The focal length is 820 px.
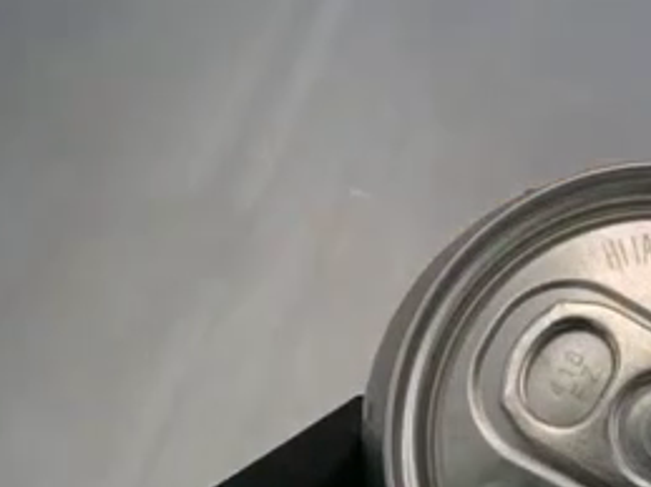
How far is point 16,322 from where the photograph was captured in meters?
0.255

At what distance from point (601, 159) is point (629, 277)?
8.43 inches

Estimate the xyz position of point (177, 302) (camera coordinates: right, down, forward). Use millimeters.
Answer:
(-42, 18, 258)

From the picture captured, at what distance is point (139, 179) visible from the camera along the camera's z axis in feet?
0.922

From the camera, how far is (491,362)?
0.281ft

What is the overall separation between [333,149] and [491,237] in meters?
0.200

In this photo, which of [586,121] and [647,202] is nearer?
[647,202]

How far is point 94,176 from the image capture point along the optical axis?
0.922 ft

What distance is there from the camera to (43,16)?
315 millimetres

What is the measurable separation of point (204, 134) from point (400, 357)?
0.213 m

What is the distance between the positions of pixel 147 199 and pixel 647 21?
20.8 centimetres

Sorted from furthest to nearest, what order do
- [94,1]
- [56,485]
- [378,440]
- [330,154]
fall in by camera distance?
[94,1], [330,154], [56,485], [378,440]

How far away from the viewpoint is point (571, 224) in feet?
0.294

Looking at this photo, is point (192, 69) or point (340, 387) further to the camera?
point (192, 69)

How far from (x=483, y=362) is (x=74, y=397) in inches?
7.14

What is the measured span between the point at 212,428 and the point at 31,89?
0.439 ft

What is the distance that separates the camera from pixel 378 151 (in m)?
0.288

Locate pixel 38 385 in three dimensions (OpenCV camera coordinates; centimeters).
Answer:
(-7.7, 4.0, 24.6)

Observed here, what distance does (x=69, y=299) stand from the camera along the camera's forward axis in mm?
259

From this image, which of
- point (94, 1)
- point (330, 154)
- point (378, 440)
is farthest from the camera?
point (94, 1)

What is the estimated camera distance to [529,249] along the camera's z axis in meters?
0.089

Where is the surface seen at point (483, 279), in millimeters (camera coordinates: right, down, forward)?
(17, 4, 89)

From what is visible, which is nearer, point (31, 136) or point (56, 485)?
point (56, 485)
